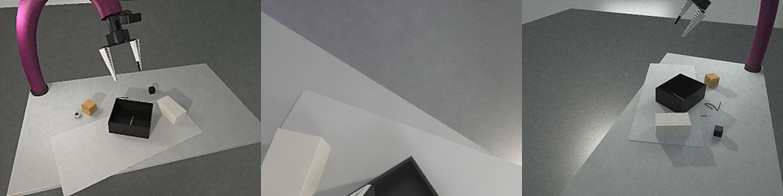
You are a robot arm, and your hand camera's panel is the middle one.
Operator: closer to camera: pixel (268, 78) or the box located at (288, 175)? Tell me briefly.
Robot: Closer: the box located at (288, 175)
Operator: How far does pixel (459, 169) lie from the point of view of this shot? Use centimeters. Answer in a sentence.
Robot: The depth is 45.5cm.
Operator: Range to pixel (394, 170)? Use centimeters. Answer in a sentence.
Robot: I'd estimate 39.6cm.
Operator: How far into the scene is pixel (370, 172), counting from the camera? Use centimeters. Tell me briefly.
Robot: About 46.4cm from the camera.
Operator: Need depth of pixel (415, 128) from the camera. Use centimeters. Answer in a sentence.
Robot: Its depth is about 50.1cm.
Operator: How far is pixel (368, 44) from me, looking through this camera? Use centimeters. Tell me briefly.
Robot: 167.9cm, roughly.
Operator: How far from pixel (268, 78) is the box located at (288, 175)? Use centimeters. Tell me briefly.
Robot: Around 22.8cm, point to point.
